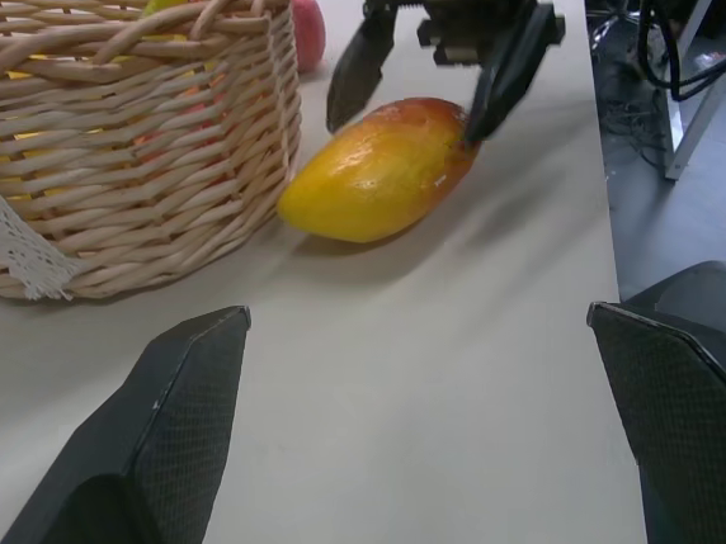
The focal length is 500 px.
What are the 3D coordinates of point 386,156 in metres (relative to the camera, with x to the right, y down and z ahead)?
(0.010, -0.050, 0.221)

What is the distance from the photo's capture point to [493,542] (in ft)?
0.503

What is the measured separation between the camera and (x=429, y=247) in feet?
0.825

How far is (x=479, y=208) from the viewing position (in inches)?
10.79

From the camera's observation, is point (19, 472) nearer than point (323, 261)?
Yes

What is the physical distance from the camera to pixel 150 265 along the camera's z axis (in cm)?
21.4

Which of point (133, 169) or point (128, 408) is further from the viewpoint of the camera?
point (133, 169)

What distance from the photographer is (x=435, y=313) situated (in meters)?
0.222

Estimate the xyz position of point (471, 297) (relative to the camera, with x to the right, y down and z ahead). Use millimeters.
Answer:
(49, 12, 229)

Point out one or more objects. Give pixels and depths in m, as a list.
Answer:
- mango (383, 168): 0.219 m

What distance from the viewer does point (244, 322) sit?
10.0 centimetres

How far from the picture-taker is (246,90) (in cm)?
20.2

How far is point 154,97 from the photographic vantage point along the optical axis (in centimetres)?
17.6

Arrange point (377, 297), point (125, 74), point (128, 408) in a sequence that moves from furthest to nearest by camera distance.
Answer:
point (377, 297) → point (125, 74) → point (128, 408)

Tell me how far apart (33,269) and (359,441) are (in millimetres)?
146

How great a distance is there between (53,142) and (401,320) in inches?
5.77

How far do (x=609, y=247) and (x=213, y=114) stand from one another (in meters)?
0.198

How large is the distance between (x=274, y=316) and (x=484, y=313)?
0.303ft
